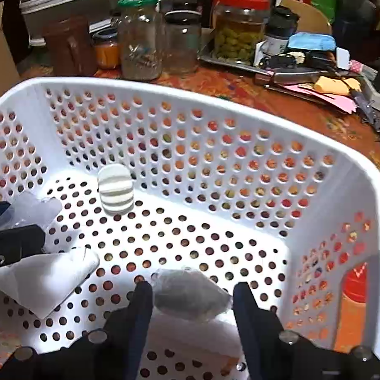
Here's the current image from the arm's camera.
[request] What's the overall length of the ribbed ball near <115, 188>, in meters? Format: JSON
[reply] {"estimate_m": 0.046}
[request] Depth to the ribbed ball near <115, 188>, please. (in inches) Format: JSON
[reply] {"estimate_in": 8.3}
